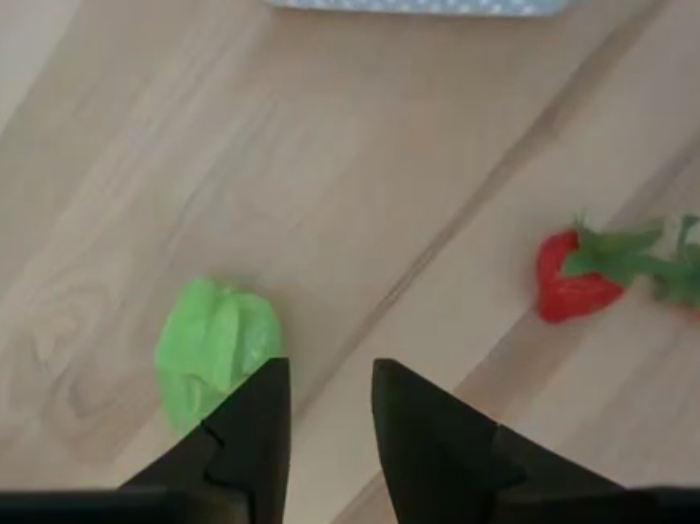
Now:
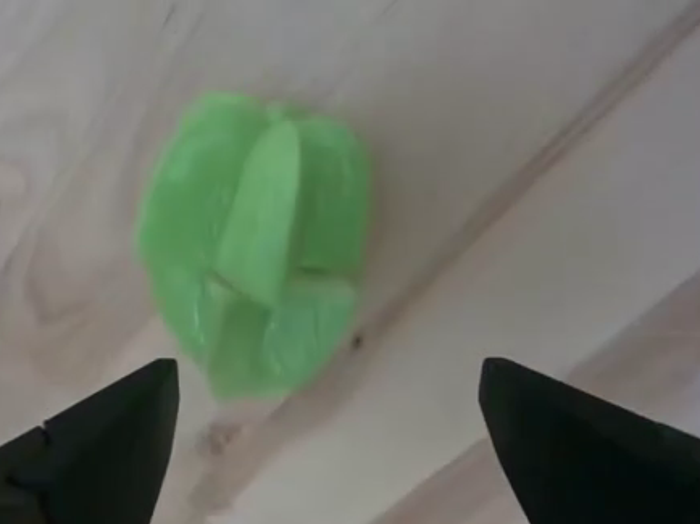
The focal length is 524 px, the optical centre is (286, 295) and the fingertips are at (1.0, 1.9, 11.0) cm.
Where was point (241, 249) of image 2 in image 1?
[210, 364]
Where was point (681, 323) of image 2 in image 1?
[471, 400]
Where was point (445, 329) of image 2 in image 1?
[340, 409]
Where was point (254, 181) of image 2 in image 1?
[215, 328]
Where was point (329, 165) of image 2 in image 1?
[254, 319]
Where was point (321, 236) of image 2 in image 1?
[253, 356]
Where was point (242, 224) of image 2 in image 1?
[210, 351]
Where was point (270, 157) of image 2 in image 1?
[223, 315]
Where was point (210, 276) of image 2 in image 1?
[194, 379]
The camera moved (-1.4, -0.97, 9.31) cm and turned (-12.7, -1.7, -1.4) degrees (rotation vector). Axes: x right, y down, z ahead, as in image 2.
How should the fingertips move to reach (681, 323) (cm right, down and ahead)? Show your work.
In image 1: (471, 400)
Lens distortion: small
With the camera's turn undone = (471, 400) rotated by (12.7, 1.7, 1.4) degrees = (484, 288)
Disparity in x = 484 - 681 = -197 px
Pixels from centre = 484 - 286 = 198 px
Depth = (focal length × move right - pixels from centre × move ahead) / disparity = (524 × (-1.4) - 198 × 9.31) / (-197) = (-733.6 - 1843.38) / (-197) = -2576.98 / (-197) = 13.1 cm
Right of the camera = (x - centre x) × depth / focal length = (681 - 286) × 13.1 / 524 = 9.9 cm
Down from the camera = (y - centre y) × depth / focal length = (323 - 295) × 13.1 / 524 = 0.7 cm
Offset = (right, down, depth) - fingertips = (9.9, 0.7, 13.1) - (1.0, 1.9, 11.0) = (8.9, -1.2, 2.1) cm
Would the fingertips close on that exact spot? no
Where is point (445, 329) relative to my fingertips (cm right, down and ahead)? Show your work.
In image 1: (340, 409)
Lens distortion: small
With the camera's turn undone = (340, 409) rotated by (12.7, 1.7, 1.4) degrees = (353, 293)
Disparity in x = 353 - 445 = -92 px
Pixels from centre = 353 - 286 = 67 px
Depth = (focal length × move right - pixels from centre × move ahead) / disparity = (524 × (-1.4) - 67 × 9.31) / (-92) = (-733.6 - 623.77) / (-92) = -1357.37 / (-92) = 14.8 cm
Right of the camera = (x - centre x) × depth / focal length = (445 - 286) × 14.8 / 524 = 4.5 cm
Down from the camera = (y - centre y) × depth / focal length = (329 - 295) × 14.8 / 524 = 1.0 cm
Offset = (right, down, depth) - fingertips = (4.5, 1.0, 14.8) - (1.0, 1.9, 11.0) = (3.5, -0.9, 3.8) cm
Would the fingertips close on that exact spot? no
